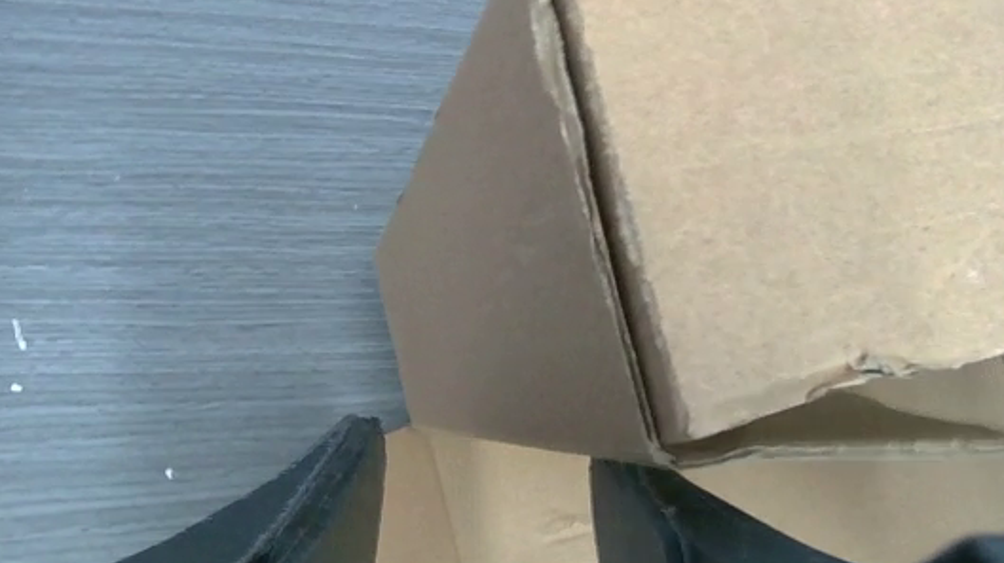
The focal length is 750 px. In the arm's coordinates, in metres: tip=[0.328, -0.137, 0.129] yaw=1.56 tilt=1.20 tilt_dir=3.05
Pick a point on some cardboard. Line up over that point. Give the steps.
Cardboard: pixel (815, 205)
Going straight down, the gripper lands at: (423, 506)
Error right in the picture ≈ 0.031 m
Error up in the picture ≈ 0.019 m
Picture right, in the arm's axes = (cos(yaw), sin(yaw)) = (cos(1.56), sin(1.56)) = (0.011, 1.000)
Picture up, in the arm's axes = (-sin(yaw), cos(yaw)) = (-1.000, 0.011)
Move = error right × picture right + error up × picture up = 0.031 × (0.011, 1.000) + 0.019 × (-1.000, 0.011) = (-0.019, 0.031) m
New position = tip + move = (0.328, -0.137) + (-0.019, 0.031) = (0.309, -0.106) m
Length of the move = √((-0.019)² + 0.031²) = 0.036 m
Lined up before moving (within 0.02 m)? 0.036 ≥ 0.02, so no
